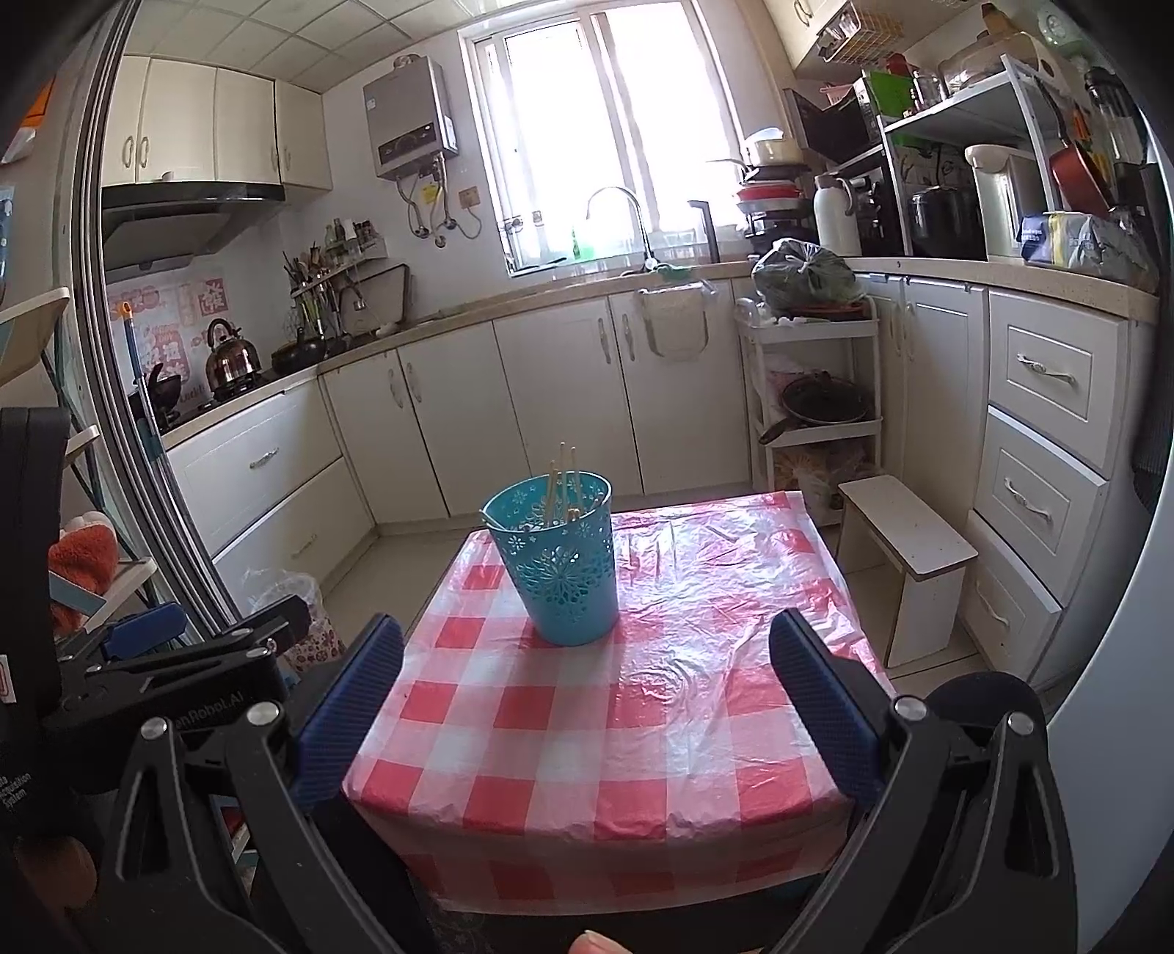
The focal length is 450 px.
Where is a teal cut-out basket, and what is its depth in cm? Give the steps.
Position in the image: (560, 568)
Opposite edges: (503, 563), (613, 556)
Size in the image = sqrt((613 - 503)^2 + (563 - 556)^2) = 110 px
True size: about 11.0 cm
Distance = focal length * true size / size in the image = 450 * 11.0 / 110 = 45.0 cm
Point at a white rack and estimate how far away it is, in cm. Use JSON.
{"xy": [756, 339], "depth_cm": 101.5}
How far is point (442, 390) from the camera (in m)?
1.449
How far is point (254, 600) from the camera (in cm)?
100.1
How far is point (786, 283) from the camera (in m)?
0.939
